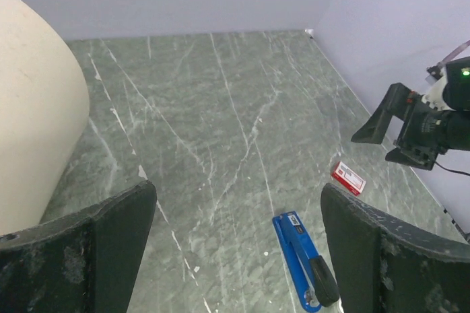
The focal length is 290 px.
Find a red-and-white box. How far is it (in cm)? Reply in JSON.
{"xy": [343, 174], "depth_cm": 60.4}
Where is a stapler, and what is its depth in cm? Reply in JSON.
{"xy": [313, 281], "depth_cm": 41.8}
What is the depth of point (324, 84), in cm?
76.0
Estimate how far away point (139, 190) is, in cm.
12.8
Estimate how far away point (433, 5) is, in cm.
64.3
